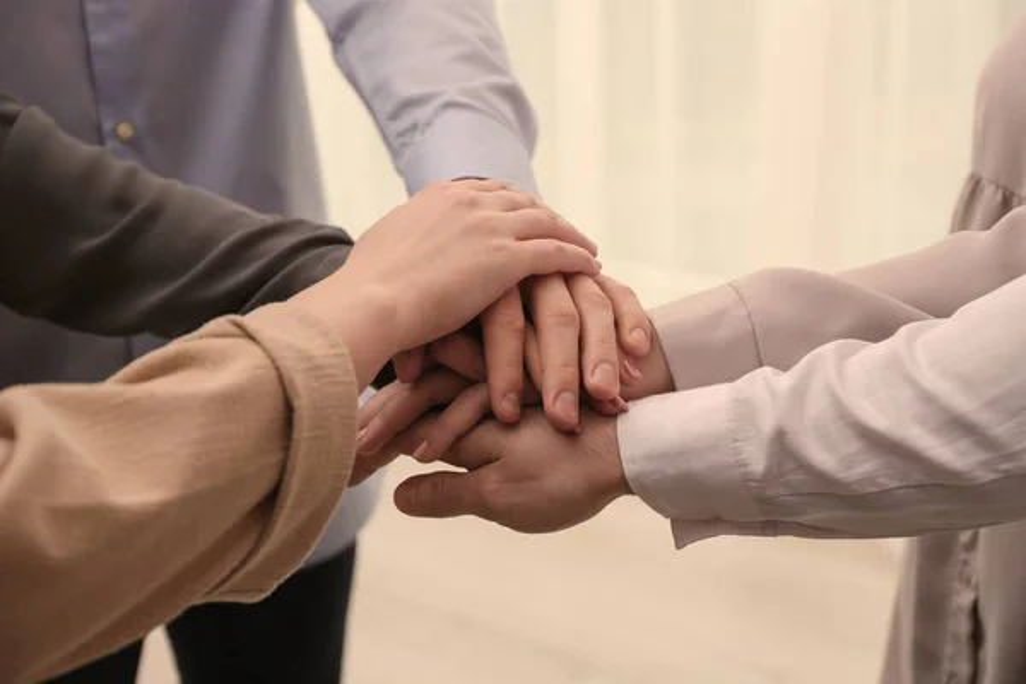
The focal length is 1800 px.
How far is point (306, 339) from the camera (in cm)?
104.3
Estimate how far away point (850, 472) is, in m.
1.19
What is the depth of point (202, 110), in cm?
149.7
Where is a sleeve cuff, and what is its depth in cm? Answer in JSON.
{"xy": [308, 445], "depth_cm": 102.0}
